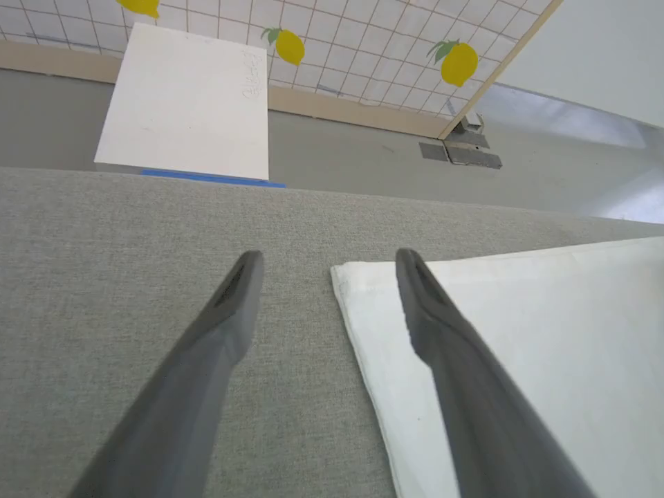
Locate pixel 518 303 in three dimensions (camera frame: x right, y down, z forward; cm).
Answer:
(12.7, 3.7, 23.7)

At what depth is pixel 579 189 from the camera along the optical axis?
0.998 meters

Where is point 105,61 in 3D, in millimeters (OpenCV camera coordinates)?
(-415, -344, 581)

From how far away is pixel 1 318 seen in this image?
0.141 metres

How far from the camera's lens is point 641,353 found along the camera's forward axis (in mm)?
253

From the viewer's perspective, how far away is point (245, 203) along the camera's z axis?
0.704 ft

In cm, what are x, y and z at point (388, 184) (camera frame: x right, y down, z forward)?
(12.5, -14.5, 75.7)

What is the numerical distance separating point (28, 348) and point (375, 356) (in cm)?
16.3

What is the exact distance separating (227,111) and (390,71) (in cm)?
35.5

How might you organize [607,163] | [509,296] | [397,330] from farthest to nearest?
[607,163]
[509,296]
[397,330]

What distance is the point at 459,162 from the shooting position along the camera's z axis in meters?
0.868

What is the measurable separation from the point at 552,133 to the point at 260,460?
1288mm

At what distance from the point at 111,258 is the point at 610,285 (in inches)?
14.08

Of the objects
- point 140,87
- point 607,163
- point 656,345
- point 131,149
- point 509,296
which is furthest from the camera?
point 607,163

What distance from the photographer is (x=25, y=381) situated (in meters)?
0.134

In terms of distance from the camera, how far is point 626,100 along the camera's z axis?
107.8 centimetres

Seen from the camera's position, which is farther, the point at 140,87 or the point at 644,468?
the point at 140,87

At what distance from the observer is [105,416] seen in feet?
0.452

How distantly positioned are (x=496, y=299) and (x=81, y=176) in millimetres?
272

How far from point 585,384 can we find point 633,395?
0.043 meters

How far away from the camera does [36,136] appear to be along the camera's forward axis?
1.794ft

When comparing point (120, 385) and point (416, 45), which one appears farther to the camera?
point (416, 45)

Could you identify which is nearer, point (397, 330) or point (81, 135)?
point (397, 330)
